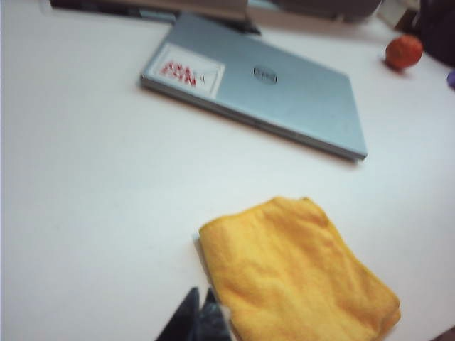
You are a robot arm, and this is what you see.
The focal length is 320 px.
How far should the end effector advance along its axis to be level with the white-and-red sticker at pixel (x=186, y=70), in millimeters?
393 millimeters

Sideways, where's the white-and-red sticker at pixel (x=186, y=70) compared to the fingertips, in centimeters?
5.9 centimeters to the left

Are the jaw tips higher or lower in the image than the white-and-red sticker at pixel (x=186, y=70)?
lower

